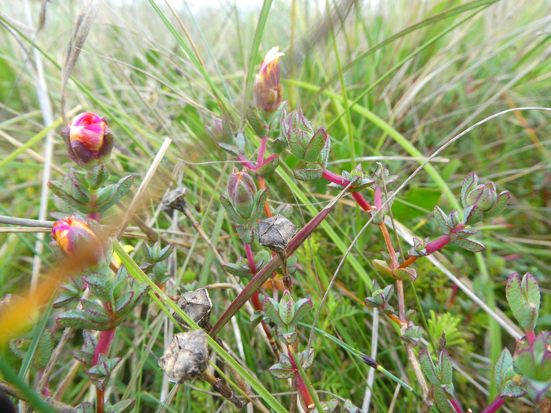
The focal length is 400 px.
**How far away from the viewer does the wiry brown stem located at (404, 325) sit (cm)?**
8.1 centimetres

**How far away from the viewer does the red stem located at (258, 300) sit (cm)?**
9.0 centimetres

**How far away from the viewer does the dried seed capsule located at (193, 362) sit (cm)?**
6.6 centimetres

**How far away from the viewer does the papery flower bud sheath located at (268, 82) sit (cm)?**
8.7 centimetres

